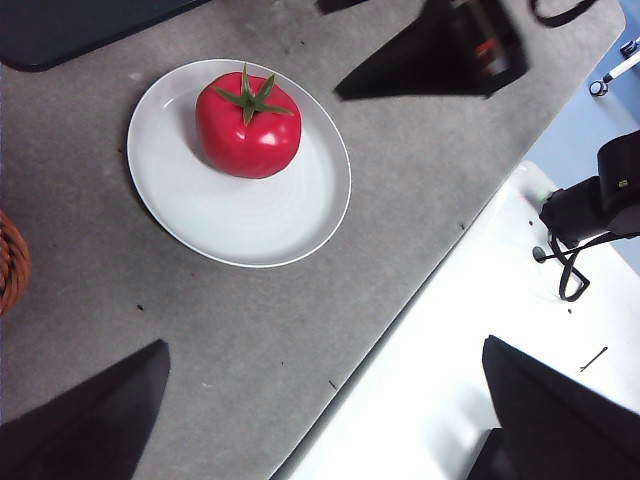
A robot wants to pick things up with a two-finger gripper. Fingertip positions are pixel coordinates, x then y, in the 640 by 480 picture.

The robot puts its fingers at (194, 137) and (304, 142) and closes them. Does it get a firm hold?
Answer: Yes

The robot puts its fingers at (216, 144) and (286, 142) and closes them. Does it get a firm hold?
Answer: No

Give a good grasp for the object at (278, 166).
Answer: [[190, 121], [302, 142]]

